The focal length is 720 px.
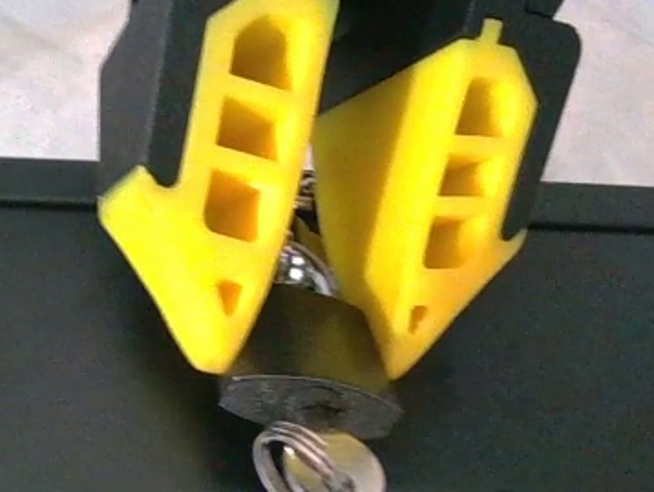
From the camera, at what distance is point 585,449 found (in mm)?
156

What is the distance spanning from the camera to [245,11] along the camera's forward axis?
0.346ft

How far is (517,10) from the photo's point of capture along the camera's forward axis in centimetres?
12.6

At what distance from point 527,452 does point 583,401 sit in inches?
0.79

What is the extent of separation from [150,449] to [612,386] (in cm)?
10.4

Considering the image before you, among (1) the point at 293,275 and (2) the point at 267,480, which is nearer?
(2) the point at 267,480

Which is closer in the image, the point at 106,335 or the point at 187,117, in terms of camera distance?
the point at 187,117

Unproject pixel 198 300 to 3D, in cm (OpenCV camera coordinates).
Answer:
(-2.1, 0.9, 11.5)

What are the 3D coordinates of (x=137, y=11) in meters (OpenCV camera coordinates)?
(-0.031, -0.039, 0.118)

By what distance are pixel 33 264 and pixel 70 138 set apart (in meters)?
0.335

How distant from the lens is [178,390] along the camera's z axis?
0.149 metres

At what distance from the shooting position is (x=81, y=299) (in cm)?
15.8

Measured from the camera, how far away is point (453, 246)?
13.8 centimetres

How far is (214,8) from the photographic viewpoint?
104 mm

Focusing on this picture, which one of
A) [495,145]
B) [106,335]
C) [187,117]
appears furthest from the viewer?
[106,335]

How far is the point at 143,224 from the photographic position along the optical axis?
11.2 cm

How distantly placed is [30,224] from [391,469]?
10.1 cm
